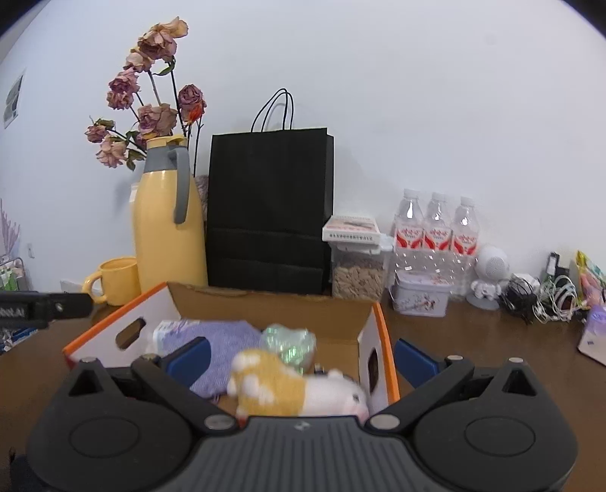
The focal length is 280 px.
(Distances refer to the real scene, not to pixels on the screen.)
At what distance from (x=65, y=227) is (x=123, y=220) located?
429 millimetres

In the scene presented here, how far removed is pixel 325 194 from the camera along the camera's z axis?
487mm

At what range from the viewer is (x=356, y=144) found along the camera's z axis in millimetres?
554

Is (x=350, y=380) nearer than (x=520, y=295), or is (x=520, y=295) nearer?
(x=350, y=380)

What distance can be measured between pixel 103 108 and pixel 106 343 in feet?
2.892

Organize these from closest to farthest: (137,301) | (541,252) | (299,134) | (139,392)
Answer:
(139,392) → (137,301) → (299,134) → (541,252)

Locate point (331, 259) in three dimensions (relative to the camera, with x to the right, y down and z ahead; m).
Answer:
(0.051, -0.026, 0.516)

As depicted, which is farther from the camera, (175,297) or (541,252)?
(541,252)

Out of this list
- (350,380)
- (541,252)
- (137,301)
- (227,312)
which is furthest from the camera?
(541,252)

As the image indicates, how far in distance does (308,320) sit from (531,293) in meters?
0.496

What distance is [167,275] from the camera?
1.492 ft

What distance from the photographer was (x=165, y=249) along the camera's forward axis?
0.442 m

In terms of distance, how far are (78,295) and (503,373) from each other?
244mm

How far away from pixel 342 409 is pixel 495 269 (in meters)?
0.481

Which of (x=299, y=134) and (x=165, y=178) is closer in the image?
(x=165, y=178)

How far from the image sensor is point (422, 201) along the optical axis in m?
0.554

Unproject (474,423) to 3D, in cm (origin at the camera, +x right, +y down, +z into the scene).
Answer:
(3.9, 3.5, 4.9)

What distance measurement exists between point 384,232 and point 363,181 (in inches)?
4.77

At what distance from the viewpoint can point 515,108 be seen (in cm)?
42.5

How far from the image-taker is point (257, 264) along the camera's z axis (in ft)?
1.848

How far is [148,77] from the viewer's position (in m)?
0.594

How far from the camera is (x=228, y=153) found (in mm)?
522

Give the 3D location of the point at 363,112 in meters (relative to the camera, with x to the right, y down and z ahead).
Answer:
(0.130, -0.346, 0.528)
